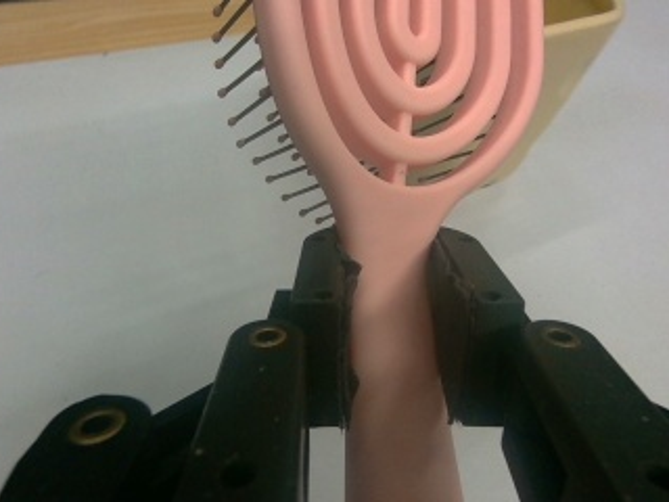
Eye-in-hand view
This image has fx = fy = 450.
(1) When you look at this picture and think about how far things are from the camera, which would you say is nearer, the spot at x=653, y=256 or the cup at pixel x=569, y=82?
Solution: The cup at pixel x=569, y=82.
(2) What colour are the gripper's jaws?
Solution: The gripper's jaws are black.
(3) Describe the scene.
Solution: A black two-fingered gripper holds a pink hairbrush by its handle above a whitish surface. The brush has a looped, open-backed head and thin bristles with rounded tips. Behind it are a pale yellow container and a strip of wood-like material.
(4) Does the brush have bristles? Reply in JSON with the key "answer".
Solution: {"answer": "yes"}
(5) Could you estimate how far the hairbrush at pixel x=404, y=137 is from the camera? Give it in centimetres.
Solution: Roughly 8.5 cm.
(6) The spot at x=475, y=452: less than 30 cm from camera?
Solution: Yes.
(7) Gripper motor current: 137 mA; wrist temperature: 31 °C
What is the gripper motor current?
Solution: The gripper motor current is 137 mA.
